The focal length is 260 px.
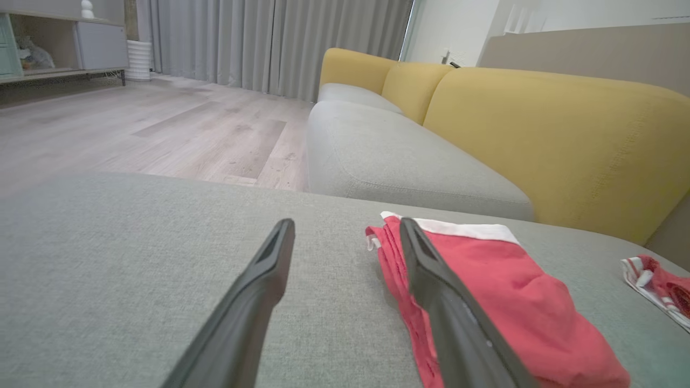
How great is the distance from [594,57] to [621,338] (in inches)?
46.90

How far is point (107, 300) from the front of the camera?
17.3cm

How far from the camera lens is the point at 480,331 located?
61 millimetres

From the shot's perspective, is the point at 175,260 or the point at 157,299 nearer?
the point at 157,299

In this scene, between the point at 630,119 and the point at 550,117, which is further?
the point at 550,117

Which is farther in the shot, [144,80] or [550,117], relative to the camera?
[144,80]

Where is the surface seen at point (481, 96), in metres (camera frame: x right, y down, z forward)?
(0.568, -0.455, 1.078)

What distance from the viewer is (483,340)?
59 mm

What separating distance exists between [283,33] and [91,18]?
1.802 meters

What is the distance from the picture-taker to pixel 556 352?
0.167 m

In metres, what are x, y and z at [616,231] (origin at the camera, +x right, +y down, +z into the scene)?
(0.693, 0.067, 0.641)

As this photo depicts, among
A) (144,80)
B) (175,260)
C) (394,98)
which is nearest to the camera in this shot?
(175,260)

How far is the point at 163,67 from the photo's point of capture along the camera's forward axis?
10.106ft

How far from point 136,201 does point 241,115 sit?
2085 millimetres

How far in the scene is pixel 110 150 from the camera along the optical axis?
3.790 feet

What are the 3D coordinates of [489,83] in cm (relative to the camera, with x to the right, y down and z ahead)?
(58.8, -50.0, 105.5)

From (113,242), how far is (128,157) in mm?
1204

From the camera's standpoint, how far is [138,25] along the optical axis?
2430mm

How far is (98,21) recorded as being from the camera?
1806mm

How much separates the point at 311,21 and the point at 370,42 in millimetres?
733

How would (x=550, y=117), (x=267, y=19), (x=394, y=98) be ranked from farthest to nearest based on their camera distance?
(x=267, y=19) > (x=394, y=98) > (x=550, y=117)

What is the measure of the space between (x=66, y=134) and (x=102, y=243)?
1544mm

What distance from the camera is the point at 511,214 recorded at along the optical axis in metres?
0.661
